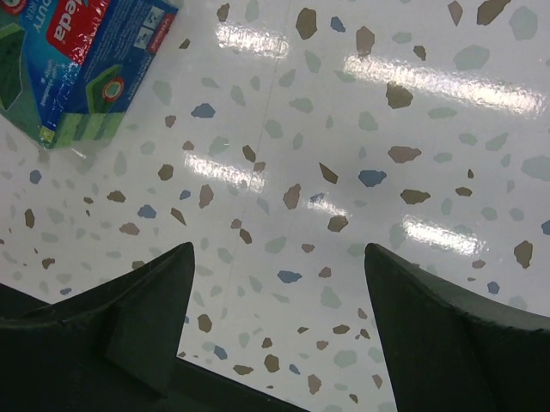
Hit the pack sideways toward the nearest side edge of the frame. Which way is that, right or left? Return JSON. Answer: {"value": "left"}
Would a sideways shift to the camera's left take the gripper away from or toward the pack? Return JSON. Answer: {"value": "toward"}
